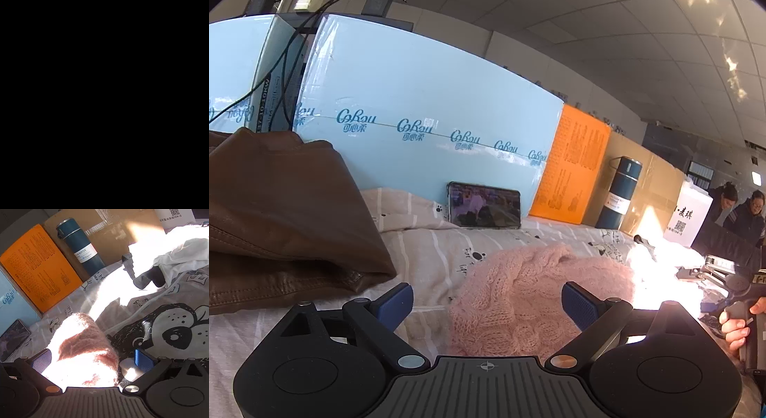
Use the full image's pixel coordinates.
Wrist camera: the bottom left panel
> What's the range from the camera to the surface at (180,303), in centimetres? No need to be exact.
roughly 17 centimetres
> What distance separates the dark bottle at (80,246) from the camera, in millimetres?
roughly 360 millimetres
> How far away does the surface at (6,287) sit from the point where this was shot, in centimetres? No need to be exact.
roughly 35 centimetres
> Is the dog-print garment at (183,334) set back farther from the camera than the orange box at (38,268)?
nope
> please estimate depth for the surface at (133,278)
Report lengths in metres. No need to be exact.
roughly 0.29 metres
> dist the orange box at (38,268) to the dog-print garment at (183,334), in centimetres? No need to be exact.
roughly 46 centimetres
